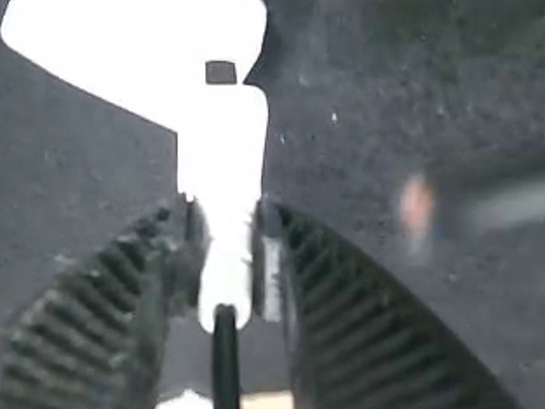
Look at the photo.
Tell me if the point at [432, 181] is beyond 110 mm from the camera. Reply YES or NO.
YES

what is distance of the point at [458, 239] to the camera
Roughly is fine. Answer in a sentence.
Relative to the camera, the point at [458, 239] sits at a depth of 207 mm.

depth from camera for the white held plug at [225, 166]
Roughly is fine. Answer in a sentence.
In camera coordinates, the white held plug at [225, 166] has a depth of 133 mm.

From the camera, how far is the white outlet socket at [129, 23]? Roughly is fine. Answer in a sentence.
The photo places the white outlet socket at [129, 23] at a depth of 153 mm.

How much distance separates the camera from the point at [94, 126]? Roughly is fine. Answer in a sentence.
By my estimate, the point at [94, 126] is 191 mm from the camera.

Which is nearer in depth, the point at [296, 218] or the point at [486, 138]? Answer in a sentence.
From the camera's viewpoint, the closer of the point at [296, 218] and the point at [486, 138] is the point at [296, 218].

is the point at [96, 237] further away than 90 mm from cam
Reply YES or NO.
YES

